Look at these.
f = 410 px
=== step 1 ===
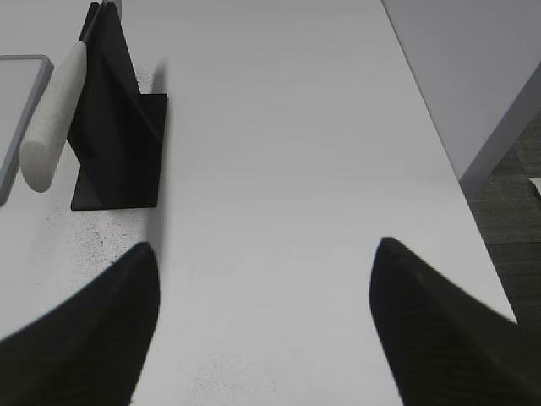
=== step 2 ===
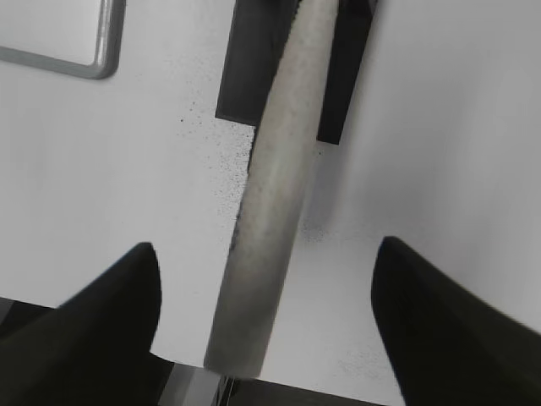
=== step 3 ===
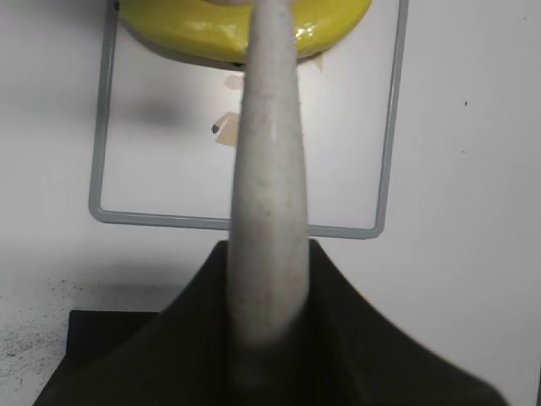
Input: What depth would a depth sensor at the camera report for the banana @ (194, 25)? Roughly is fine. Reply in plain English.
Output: Somewhere near 27 cm.
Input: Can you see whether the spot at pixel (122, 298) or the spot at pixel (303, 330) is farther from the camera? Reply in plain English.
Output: The spot at pixel (122, 298), it's more distant.
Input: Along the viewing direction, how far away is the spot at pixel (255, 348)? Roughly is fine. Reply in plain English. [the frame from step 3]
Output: Approximately 9 cm.
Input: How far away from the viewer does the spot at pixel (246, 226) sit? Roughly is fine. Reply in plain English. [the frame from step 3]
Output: About 9 cm from the camera.
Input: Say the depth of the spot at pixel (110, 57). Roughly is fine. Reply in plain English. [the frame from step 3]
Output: The camera is 29 cm from the spot at pixel (110, 57).
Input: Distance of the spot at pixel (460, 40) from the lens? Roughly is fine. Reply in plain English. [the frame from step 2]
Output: Roughly 24 cm from the viewpoint.
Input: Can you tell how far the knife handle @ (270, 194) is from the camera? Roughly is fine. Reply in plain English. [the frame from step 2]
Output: Approximately 12 cm.
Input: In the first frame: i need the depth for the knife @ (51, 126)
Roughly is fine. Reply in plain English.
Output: Its depth is about 26 cm.
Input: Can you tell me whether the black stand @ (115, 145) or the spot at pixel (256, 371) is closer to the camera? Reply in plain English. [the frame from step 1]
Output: It's the spot at pixel (256, 371).
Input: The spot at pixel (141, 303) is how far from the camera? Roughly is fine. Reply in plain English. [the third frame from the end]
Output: Approximately 10 cm.
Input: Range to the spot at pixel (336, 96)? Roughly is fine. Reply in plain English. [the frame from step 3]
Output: Depth: 32 cm.
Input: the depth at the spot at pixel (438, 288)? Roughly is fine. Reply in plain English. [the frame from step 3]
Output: Roughly 34 cm from the viewpoint.
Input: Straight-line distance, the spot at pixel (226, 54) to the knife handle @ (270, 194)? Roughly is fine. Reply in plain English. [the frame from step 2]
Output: Around 15 cm.
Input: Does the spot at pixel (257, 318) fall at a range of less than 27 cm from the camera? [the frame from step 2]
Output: yep
